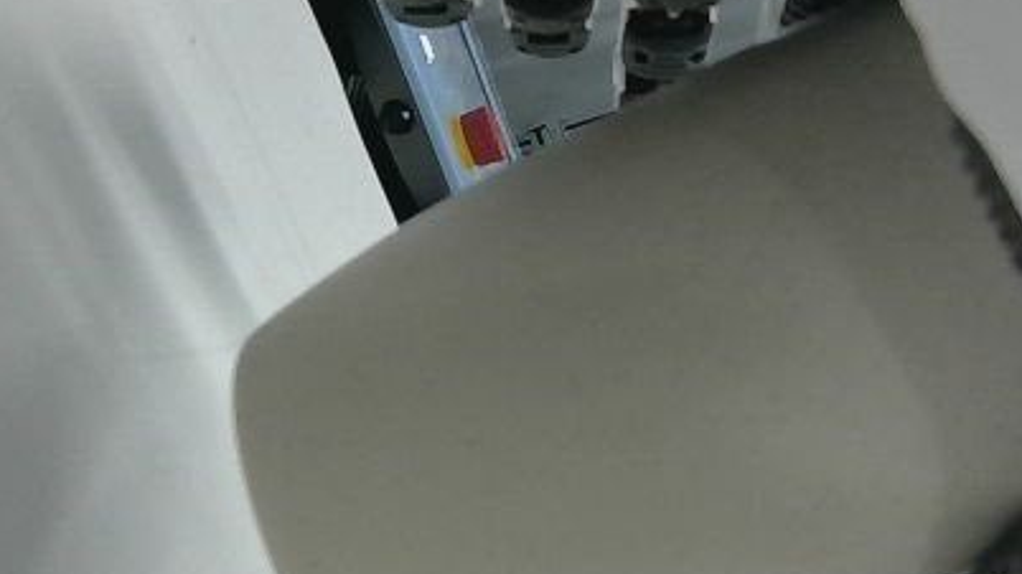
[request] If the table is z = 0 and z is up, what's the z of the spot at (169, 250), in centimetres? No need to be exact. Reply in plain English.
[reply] It's 0 centimetres up.
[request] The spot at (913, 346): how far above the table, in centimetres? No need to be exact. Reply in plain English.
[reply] Its height is 14 centimetres.
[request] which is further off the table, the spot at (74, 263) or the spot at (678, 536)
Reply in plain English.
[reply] It's the spot at (678, 536).
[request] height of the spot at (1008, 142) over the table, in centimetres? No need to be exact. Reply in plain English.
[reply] Its height is 14 centimetres.
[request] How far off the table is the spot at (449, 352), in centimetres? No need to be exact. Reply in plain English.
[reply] Its height is 9 centimetres.
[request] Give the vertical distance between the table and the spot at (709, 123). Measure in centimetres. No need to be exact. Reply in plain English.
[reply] It's 13 centimetres up.
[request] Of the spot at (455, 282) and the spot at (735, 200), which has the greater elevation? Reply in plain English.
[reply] It's the spot at (735, 200).
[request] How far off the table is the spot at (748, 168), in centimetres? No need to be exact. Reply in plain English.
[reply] It's 13 centimetres up.
